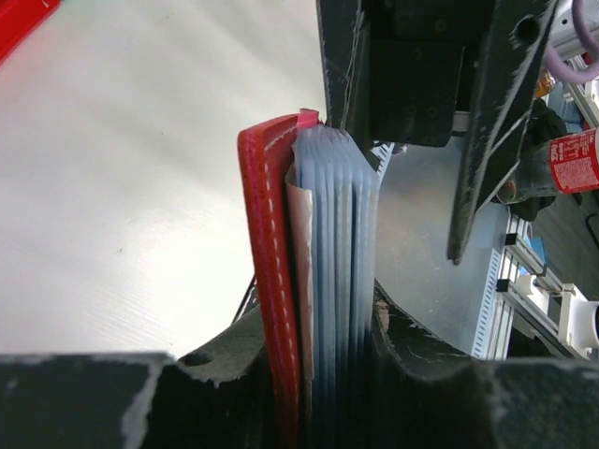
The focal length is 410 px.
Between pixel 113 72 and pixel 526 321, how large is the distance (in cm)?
90.7

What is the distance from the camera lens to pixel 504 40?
13.2 cm

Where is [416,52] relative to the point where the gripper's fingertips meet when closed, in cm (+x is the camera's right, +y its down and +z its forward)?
(4.0, -9.4, 2.3)

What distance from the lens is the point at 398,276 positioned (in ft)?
2.09

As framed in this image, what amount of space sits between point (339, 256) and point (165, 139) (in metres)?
0.42

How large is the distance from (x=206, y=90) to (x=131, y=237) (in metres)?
0.19

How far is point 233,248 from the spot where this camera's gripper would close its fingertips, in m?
0.35

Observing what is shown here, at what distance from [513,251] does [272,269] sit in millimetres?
909

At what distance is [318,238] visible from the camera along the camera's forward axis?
2.99 inches

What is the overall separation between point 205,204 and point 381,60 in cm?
32.9

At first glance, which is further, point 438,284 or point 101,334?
point 438,284

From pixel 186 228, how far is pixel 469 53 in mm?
358

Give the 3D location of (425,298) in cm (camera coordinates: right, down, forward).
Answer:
(21.3, 12.6, 66.9)

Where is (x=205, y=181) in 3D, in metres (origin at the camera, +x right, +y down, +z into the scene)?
(-0.107, -0.049, 0.475)

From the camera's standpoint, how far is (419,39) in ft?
0.55

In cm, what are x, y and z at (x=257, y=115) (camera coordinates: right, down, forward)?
(-5.2, -14.0, 52.8)

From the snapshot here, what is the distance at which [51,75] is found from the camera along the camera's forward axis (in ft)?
1.31

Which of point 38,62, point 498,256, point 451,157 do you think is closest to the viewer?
point 38,62

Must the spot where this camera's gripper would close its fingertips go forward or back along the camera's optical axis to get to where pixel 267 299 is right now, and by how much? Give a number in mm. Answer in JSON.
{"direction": "back", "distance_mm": 73}

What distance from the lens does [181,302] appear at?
442 mm

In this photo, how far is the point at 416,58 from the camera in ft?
0.57

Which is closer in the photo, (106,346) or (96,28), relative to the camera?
(106,346)

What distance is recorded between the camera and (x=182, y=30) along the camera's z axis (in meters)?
0.48

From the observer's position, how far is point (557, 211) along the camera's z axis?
3.03 meters

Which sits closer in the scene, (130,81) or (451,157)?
(130,81)

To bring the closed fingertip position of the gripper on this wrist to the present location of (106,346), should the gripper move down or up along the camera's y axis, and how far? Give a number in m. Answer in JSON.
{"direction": "down", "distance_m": 0.096}

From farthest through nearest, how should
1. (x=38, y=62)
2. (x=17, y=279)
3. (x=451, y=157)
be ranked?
(x=451, y=157) > (x=38, y=62) > (x=17, y=279)
